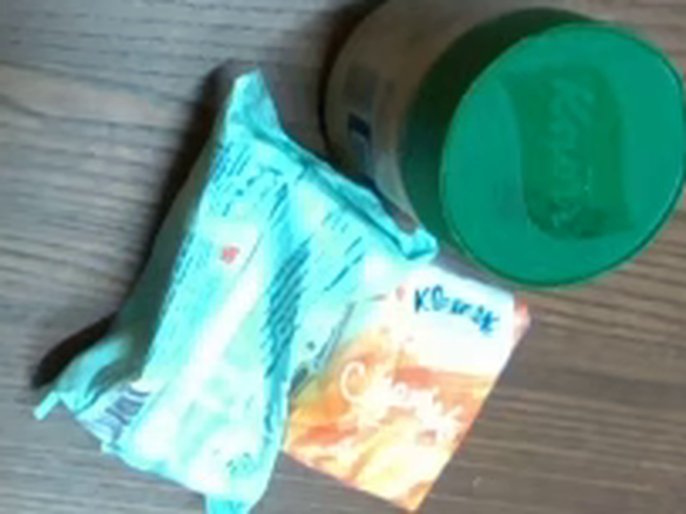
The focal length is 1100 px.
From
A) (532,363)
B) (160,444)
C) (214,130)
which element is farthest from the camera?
(532,363)

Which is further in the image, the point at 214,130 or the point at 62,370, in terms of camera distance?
the point at 62,370

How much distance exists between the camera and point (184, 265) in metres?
0.309

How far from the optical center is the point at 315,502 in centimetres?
38.8

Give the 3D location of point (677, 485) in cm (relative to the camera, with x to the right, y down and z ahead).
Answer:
(11.7, 8.2, 43.5)

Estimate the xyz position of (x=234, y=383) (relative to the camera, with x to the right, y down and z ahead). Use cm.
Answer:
(-3.3, 3.8, 32.9)

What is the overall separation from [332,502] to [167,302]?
0.380 ft

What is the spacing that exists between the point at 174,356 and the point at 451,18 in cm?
12.0

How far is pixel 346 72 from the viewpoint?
32.0 centimetres

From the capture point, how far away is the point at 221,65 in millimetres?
326

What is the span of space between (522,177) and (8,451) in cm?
18.3

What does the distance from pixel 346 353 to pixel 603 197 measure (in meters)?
0.093

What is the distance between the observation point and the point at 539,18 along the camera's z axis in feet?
0.899

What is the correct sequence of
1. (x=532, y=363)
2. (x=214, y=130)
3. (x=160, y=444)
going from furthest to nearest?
1. (x=532, y=363)
2. (x=160, y=444)
3. (x=214, y=130)

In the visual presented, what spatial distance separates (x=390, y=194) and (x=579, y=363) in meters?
0.132

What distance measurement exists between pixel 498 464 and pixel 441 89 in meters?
0.179

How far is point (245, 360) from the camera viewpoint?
0.326m

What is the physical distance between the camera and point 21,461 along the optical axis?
1.136 ft

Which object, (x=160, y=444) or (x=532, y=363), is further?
(x=532, y=363)

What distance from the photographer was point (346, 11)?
1.096ft

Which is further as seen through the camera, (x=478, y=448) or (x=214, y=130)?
(x=478, y=448)

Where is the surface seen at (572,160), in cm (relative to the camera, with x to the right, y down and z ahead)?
(5.2, -2.3, 27.7)

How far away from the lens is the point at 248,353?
32.6cm
